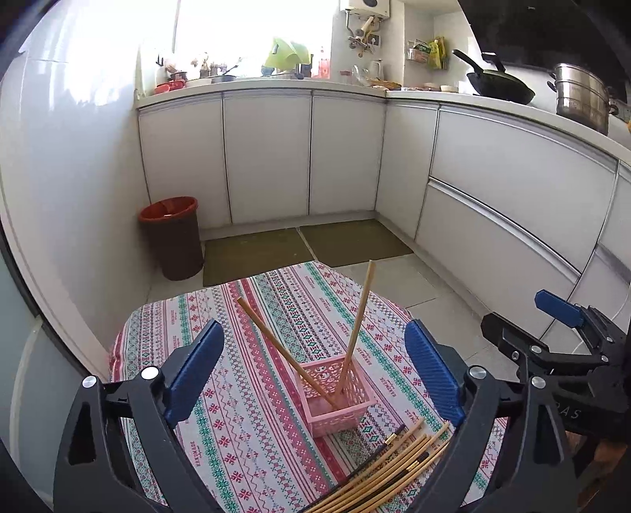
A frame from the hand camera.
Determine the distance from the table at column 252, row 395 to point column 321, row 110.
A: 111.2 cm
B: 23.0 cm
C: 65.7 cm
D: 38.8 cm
A
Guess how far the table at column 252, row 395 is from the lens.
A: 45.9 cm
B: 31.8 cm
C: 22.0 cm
B
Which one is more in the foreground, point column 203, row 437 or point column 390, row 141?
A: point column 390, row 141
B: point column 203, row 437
B
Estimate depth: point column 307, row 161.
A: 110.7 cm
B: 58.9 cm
A
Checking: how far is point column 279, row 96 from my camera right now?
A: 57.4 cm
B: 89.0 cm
B
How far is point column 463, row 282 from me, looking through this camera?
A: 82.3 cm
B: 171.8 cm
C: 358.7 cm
A
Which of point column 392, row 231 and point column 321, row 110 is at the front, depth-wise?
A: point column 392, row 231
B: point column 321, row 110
B
